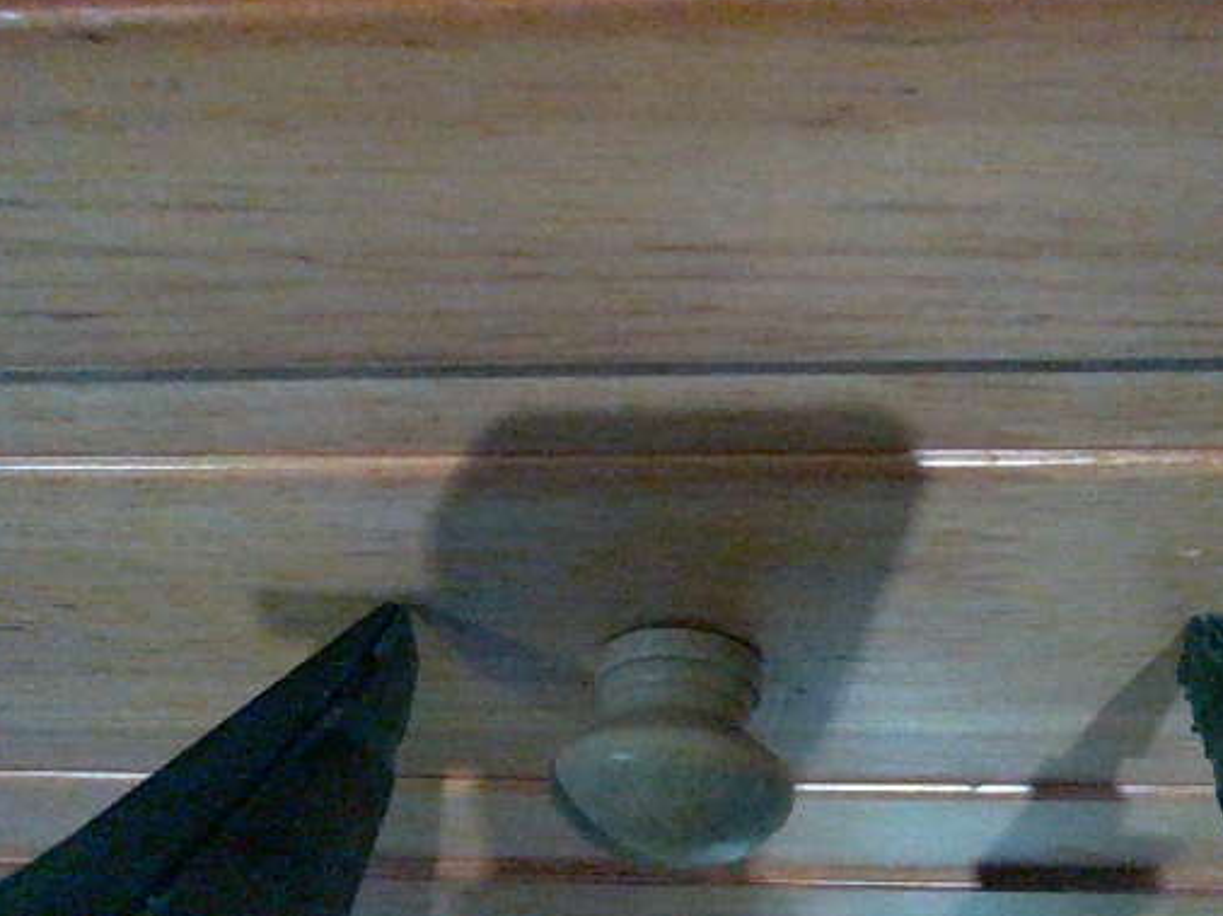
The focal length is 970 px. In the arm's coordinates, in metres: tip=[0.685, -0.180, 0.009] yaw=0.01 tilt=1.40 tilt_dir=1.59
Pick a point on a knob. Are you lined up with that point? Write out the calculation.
Knob: at (670, 764)
Going straight down, the gripper lands at: (794, 647)
Error right in the picture ≈ -0.012 m
Error up in the picture ≈ -0.015 m
Picture right, in the arm's axes = (cos(yaw), sin(yaw)) = (cos(0.01), sin(0.01)) = (1.000, 0.010)
Picture up, in the arm's axes = (-sin(yaw), cos(yaw)) = (-0.010, 1.000)
Move = error right × picture right + error up × picture up = -0.012 × (1.000, 0.010) + (-0.015) × (-0.010, 1.000) = (-0.012, -0.015) m
New position = tip + move = (0.685, -0.180) + (-0.012, -0.015) = (0.673, -0.195) m
Distance to move = √((-0.012)² + (-0.015)²) = 0.019 m
Lined up (within 0.02 m)? 0.019 < 0.02, so yes
